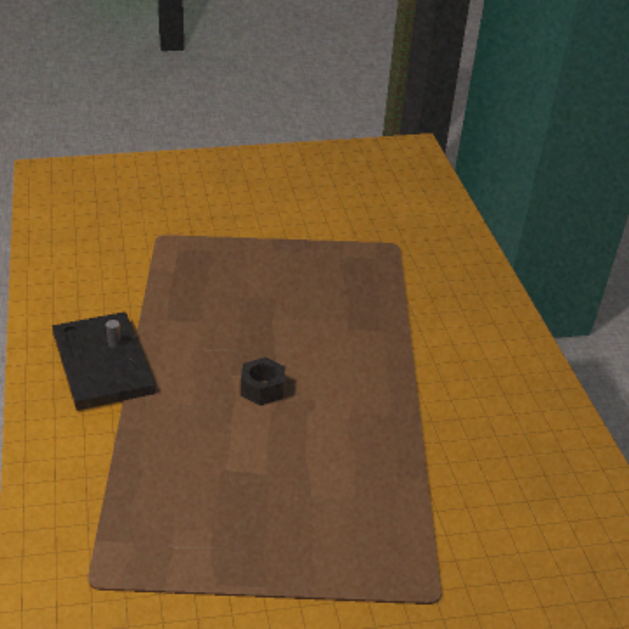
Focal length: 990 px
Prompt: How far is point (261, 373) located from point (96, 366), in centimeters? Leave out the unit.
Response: 15.1

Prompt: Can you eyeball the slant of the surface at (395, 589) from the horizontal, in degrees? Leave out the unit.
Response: 0

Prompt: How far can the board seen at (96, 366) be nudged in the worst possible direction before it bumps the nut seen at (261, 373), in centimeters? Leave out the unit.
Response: 7.7

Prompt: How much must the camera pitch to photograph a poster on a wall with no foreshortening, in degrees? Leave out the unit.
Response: 37

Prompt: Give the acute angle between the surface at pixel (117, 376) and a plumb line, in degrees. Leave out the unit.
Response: 90

